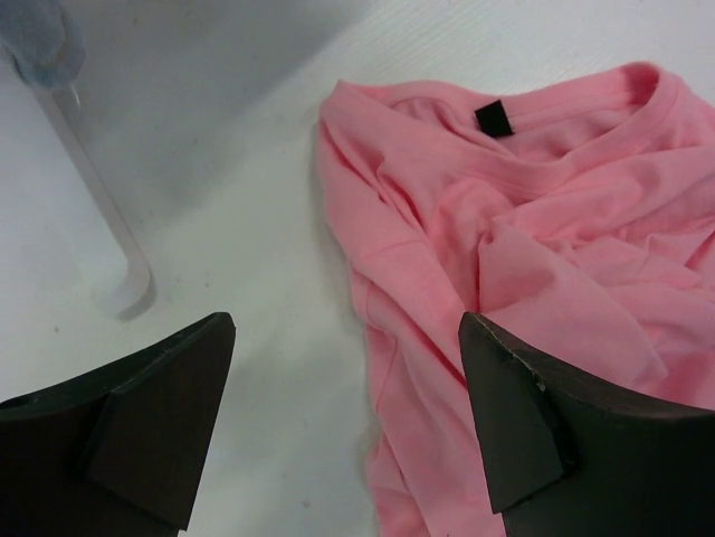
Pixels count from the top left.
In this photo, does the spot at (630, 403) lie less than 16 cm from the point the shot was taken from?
yep
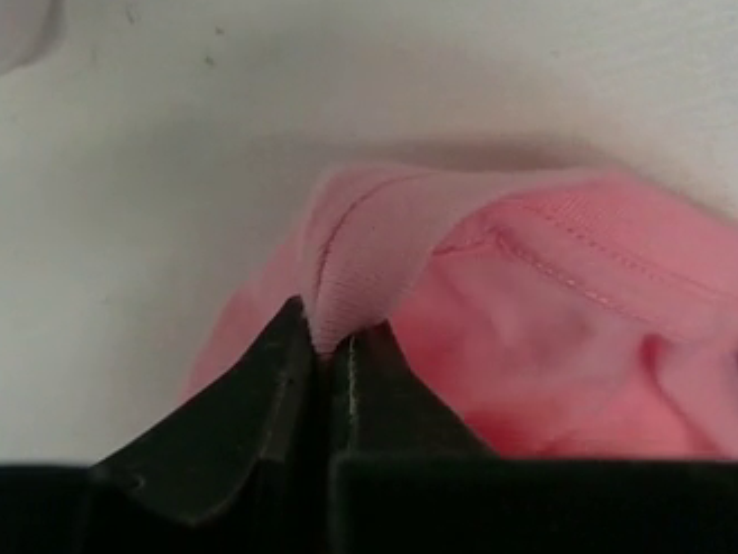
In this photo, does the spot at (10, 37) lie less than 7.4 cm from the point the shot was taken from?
nope
